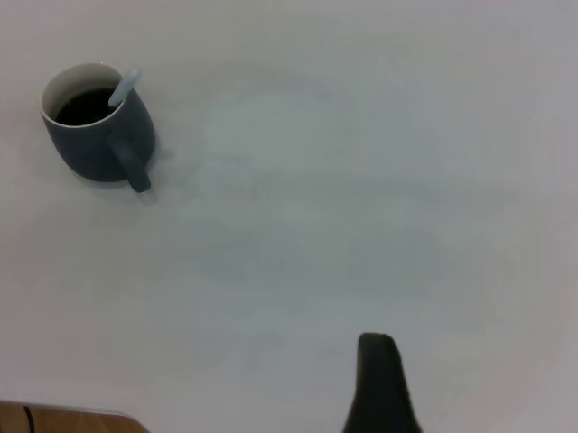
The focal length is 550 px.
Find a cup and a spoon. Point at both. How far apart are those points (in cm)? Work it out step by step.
Cup: pixel (109, 149), depth ≈ 52.5 cm
Spoon: pixel (129, 80), depth ≈ 50.1 cm
Gap in the image plane ≈ 6.5 cm
Depth gap = 52.5 − 50.1 = 2.4 cm
Total distance = √(gap in the image plane² + depth gap²) = √(6.5² + 2.4²) = 6.9 cm
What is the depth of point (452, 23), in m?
0.665
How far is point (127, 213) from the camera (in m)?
0.540
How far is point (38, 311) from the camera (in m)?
0.491
